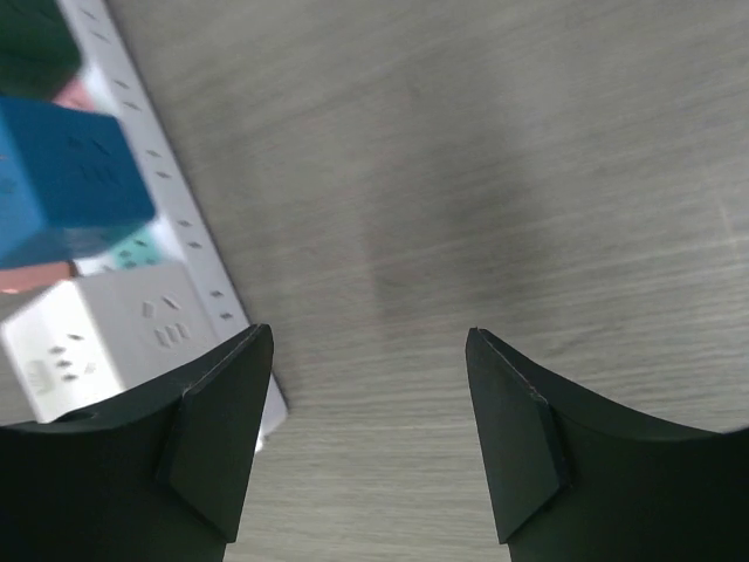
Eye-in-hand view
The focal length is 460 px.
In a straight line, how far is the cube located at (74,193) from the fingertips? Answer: 147 millimeters
